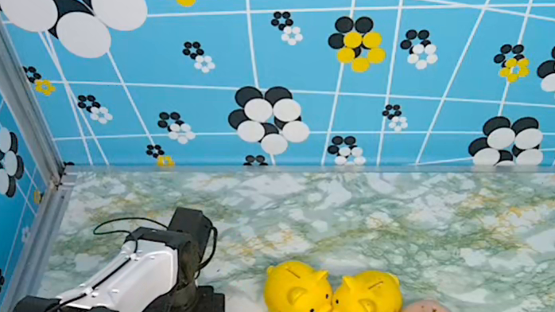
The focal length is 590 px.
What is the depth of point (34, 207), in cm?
121.1
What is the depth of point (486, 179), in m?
1.216
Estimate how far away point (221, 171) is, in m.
1.223
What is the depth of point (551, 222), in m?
1.139
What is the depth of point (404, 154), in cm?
124.4
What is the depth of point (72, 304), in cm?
53.2
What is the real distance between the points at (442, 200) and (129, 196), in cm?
63.6
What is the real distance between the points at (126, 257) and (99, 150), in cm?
65.8
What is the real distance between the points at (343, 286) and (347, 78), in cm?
41.5
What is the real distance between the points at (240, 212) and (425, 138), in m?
0.415
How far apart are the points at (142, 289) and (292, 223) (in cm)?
54.7
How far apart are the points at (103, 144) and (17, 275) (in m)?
0.312
